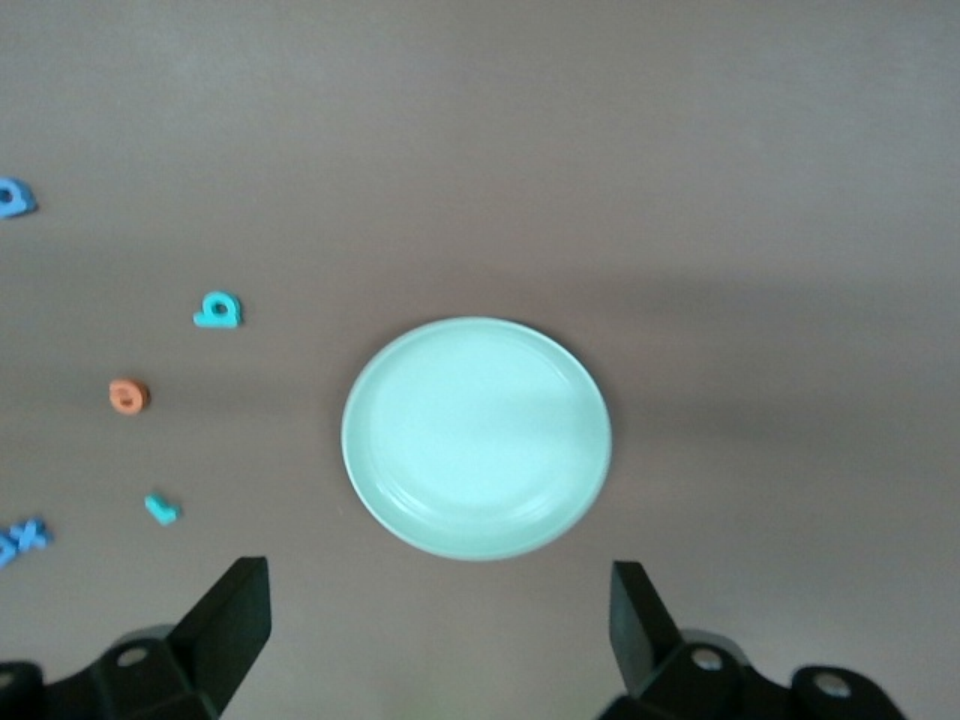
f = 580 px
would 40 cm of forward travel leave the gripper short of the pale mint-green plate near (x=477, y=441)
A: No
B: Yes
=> A
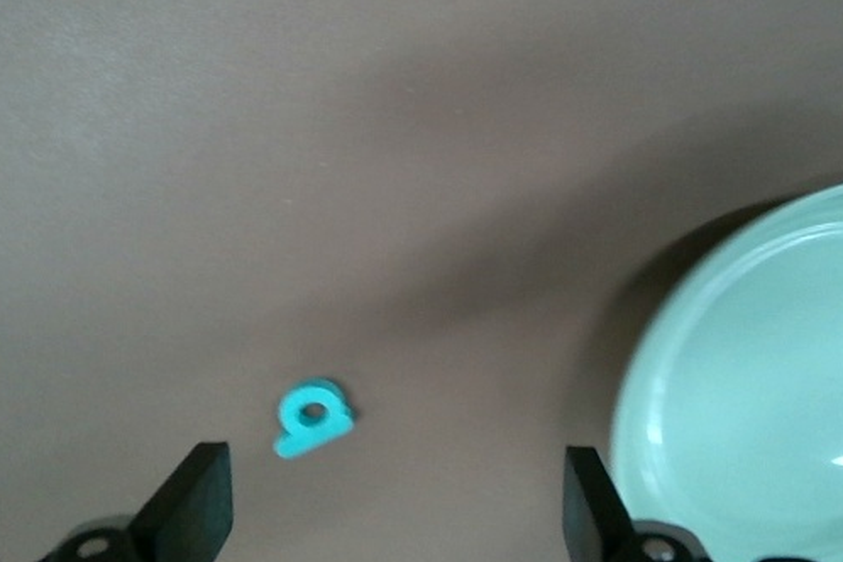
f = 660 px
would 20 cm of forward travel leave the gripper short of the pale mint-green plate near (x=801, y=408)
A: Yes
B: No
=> B
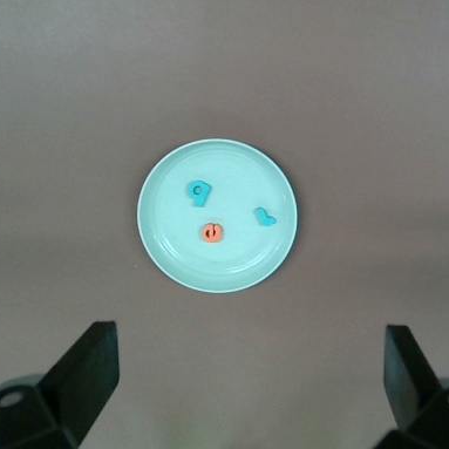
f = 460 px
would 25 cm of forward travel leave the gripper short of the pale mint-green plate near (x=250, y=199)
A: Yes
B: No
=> A
